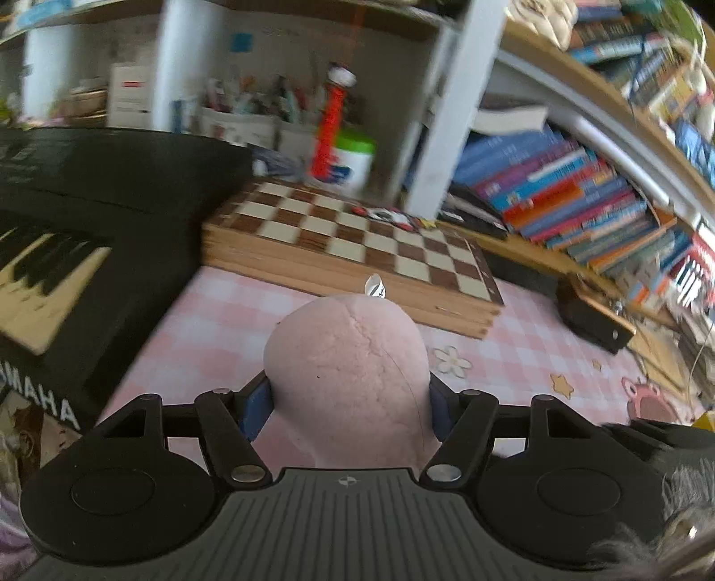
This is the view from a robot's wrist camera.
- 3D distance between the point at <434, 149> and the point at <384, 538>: 15 in
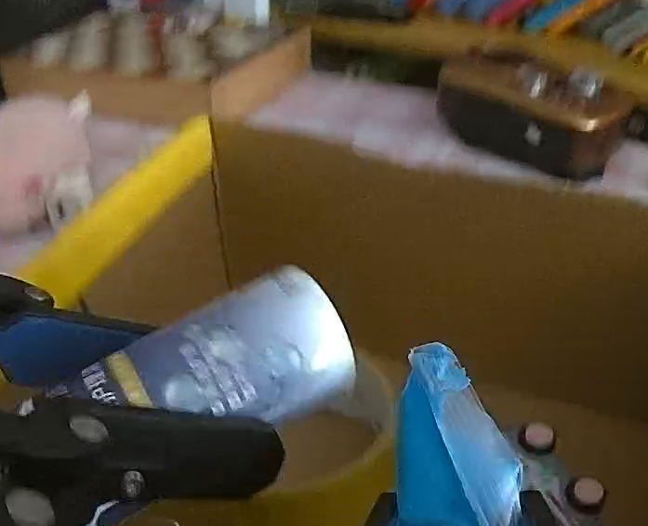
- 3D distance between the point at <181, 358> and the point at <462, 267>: 7 in
